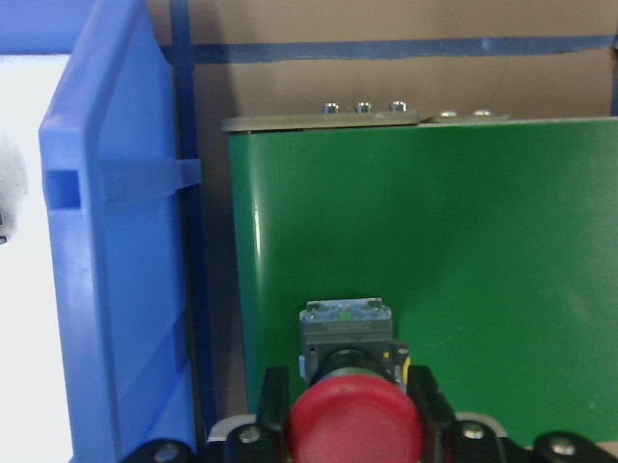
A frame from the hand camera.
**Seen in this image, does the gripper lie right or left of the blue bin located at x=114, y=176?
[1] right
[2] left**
1

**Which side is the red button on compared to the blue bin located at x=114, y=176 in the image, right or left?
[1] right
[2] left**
1

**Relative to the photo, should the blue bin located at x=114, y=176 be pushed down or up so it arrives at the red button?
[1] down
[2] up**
1

